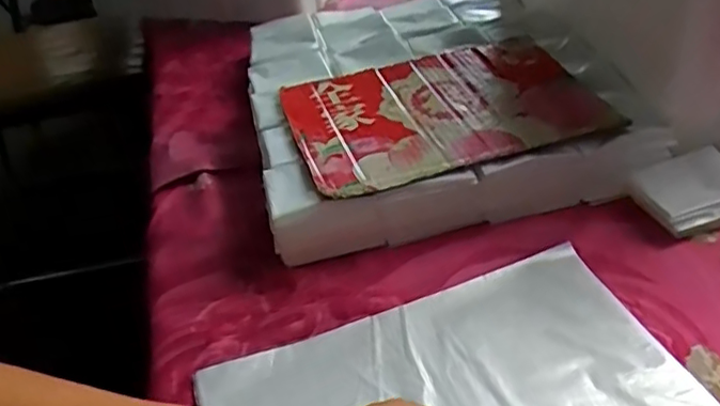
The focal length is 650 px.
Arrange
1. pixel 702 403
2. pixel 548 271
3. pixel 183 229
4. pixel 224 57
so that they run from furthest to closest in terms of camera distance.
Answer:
pixel 224 57
pixel 183 229
pixel 548 271
pixel 702 403

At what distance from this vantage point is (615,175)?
543 mm

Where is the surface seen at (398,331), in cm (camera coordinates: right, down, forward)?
(2.8, 9.2, 46.2)

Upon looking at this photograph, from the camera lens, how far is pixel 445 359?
44.6 cm

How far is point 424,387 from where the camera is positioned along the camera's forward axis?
0.429 meters

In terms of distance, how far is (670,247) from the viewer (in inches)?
20.05

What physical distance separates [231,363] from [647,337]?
0.290 meters

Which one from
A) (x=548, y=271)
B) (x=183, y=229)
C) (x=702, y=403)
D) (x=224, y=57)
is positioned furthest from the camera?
(x=224, y=57)

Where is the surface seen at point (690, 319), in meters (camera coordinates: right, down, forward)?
(0.234, 0.083, 0.456)

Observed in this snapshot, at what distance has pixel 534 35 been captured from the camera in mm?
656

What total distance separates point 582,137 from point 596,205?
6.4 cm

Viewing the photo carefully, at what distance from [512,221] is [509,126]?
0.280ft

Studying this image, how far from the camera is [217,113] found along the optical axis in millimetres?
722

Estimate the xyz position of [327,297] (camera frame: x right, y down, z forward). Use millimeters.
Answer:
(-25, 73, 500)

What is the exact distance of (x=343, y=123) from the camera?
1.869 feet

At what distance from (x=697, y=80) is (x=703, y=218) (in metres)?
0.110

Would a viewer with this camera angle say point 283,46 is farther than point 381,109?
Yes

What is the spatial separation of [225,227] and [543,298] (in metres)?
0.278

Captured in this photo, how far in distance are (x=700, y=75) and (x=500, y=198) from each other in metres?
0.184

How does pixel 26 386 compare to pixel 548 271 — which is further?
pixel 548 271

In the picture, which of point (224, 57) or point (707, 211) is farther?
point (224, 57)

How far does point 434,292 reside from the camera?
0.496 meters

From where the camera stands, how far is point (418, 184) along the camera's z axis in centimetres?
51.1
